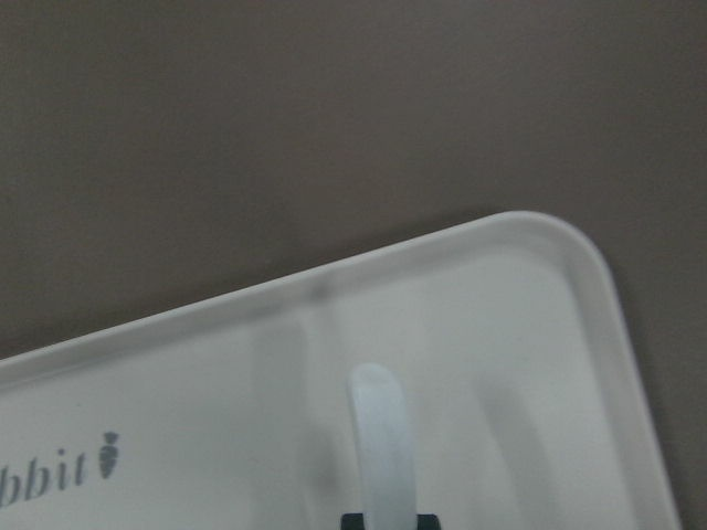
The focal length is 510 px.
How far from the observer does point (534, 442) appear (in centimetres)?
19.4

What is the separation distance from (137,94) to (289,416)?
14.1cm

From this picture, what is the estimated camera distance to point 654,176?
20.2 centimetres

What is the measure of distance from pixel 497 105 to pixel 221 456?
0.173m

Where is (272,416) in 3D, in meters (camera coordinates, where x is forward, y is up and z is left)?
(0.195, -0.056, 0.031)

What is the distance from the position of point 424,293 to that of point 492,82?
0.088m

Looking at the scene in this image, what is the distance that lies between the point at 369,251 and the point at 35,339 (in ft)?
0.438

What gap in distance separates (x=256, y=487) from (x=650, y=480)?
146 mm

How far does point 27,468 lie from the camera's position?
19.3cm

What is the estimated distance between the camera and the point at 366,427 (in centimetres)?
15.0

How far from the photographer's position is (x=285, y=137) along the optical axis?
0.203 m

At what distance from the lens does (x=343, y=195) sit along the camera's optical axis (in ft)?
0.662

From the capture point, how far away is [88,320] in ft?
0.651

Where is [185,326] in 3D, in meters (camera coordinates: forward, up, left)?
(0.195, -0.022, 0.064)

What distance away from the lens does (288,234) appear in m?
0.201

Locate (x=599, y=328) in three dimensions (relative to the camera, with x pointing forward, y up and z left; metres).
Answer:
(0.194, -0.023, -0.093)

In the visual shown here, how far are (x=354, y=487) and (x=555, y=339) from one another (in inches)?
3.72

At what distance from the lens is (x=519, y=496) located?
19.2cm
